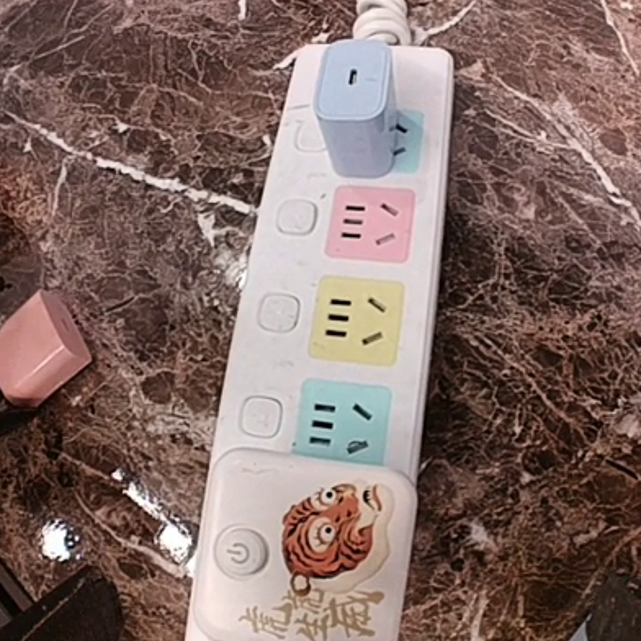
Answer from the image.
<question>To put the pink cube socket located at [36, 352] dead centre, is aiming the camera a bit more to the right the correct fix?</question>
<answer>no</answer>
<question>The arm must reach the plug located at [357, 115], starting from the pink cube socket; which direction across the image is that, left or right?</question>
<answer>right</answer>
